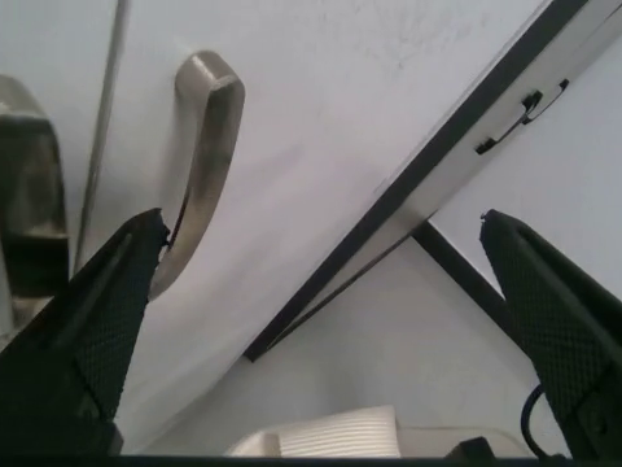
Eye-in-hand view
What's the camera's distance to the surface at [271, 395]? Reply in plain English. Seen from the camera, the surface at [271, 395] lies at a depth of 0.807m.
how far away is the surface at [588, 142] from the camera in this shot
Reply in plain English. Looking through the camera, the surface at [588, 142] is about 0.981m away.
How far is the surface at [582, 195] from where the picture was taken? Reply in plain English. In this image, the depth of the surface at [582, 195] is roughly 1.029m.
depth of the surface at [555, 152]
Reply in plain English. By my estimate, the surface at [555, 152] is 1.027m from the camera.
